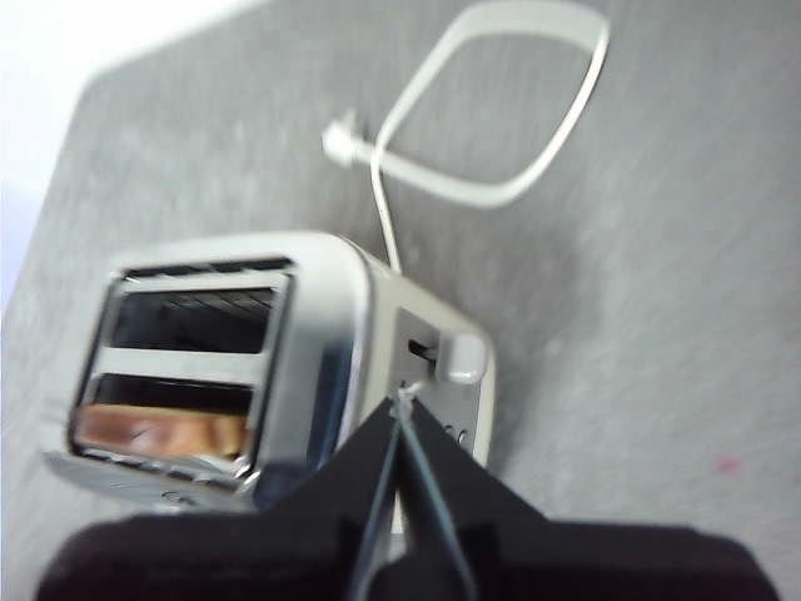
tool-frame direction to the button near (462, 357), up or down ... down
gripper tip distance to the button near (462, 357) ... 14.7 cm
